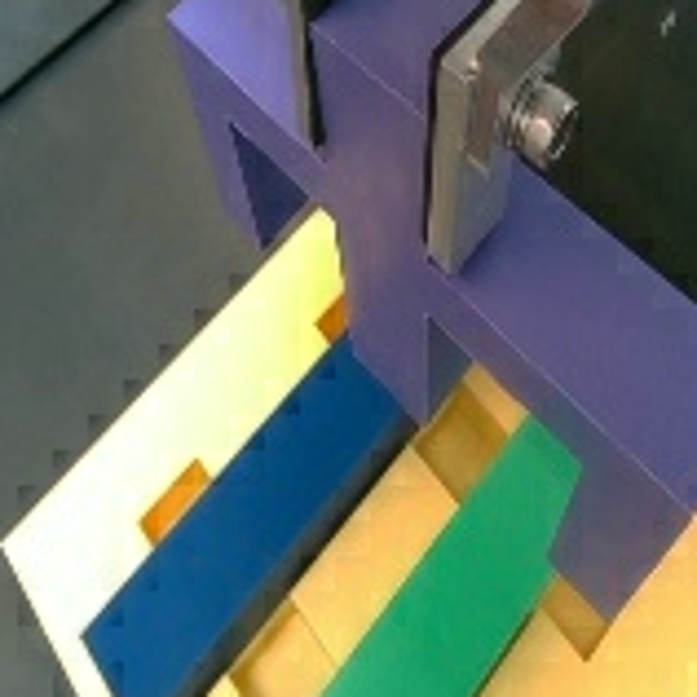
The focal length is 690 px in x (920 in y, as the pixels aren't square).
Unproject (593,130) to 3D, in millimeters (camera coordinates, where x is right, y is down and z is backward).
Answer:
(122, -82, -338)

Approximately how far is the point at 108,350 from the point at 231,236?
8.6 centimetres

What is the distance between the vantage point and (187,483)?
311 mm

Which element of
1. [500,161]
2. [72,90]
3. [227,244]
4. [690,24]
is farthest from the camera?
[72,90]

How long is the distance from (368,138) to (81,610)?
215mm

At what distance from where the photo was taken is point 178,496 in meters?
0.310

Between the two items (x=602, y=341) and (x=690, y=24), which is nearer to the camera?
(x=602, y=341)

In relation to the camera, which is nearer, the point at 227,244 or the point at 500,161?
the point at 500,161

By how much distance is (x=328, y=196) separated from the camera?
6.89 inches

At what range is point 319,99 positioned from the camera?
15.4cm

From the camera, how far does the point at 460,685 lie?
242 mm

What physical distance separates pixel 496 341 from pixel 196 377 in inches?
7.91

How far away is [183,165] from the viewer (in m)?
0.431

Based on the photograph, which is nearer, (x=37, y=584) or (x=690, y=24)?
(x=690, y=24)

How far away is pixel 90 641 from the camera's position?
0.839 ft

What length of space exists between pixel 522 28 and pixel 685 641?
22.6 centimetres

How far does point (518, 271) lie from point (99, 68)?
400 mm

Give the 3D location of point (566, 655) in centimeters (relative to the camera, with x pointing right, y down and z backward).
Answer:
(8.5, 8.9, -26.8)

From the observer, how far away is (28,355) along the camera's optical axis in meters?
0.392

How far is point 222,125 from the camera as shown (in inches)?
8.01

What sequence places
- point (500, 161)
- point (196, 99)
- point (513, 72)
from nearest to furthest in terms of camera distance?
1. point (513, 72)
2. point (500, 161)
3. point (196, 99)

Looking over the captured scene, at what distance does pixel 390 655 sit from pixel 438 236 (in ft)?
0.475

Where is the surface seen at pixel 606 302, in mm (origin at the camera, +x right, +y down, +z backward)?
(54, -7, -143)
